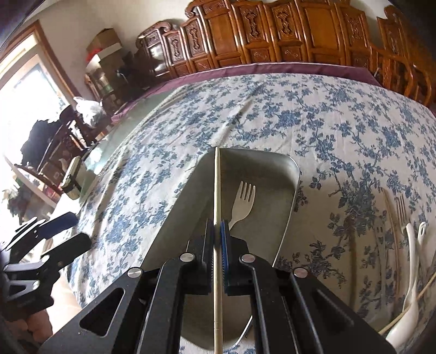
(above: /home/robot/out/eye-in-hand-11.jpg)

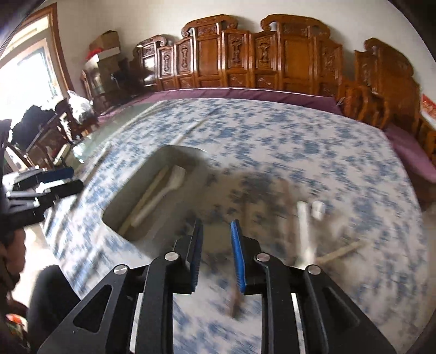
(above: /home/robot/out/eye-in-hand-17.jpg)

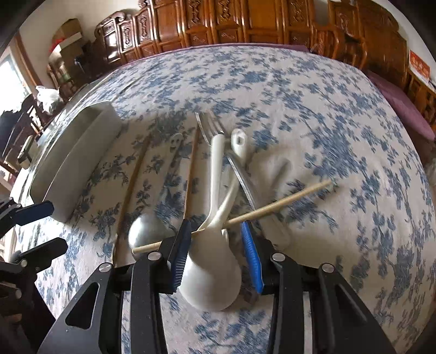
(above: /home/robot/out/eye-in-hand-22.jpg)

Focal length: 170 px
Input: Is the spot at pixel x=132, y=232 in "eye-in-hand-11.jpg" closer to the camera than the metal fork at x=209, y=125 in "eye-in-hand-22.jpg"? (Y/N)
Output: N
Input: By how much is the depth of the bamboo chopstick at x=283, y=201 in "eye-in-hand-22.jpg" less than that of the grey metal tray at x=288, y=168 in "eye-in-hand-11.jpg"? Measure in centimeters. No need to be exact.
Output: 4
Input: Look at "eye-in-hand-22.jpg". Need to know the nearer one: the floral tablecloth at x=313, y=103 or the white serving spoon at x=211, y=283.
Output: white serving spoon
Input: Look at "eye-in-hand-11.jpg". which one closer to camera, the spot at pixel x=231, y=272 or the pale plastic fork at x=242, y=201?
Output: spot at pixel x=231, y=272
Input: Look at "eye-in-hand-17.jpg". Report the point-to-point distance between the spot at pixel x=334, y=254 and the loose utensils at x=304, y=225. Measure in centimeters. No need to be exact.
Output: 7
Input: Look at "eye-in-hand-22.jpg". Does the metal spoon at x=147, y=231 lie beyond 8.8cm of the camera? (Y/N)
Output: Y
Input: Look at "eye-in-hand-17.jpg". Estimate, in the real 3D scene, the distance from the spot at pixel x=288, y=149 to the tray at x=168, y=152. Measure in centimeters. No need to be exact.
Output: 27
